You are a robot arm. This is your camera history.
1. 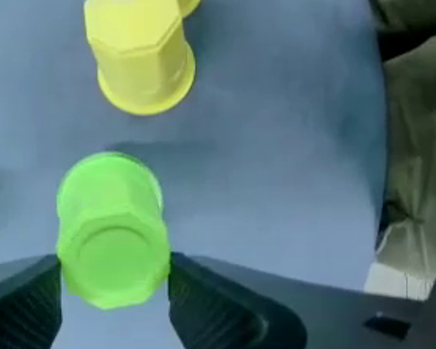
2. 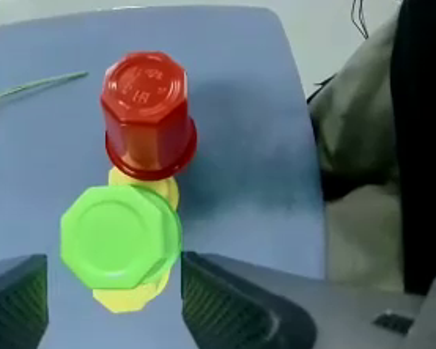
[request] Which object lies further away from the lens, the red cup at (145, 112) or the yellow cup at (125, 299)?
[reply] It would be the yellow cup.
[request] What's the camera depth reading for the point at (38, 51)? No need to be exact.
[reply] Maybe 260mm.
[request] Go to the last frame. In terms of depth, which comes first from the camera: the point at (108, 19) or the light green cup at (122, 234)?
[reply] I'd say the light green cup at (122, 234).
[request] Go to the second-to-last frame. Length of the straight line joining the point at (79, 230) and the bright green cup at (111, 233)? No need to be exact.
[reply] Roughly 12mm in a straight line.
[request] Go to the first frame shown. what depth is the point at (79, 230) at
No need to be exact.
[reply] It's 80mm away.
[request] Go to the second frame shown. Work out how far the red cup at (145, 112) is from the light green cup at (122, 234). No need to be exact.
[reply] 60mm
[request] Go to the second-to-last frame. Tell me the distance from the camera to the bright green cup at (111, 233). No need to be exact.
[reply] I'd estimate 85mm.
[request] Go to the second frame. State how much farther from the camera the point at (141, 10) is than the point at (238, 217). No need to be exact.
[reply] Close to 42mm.
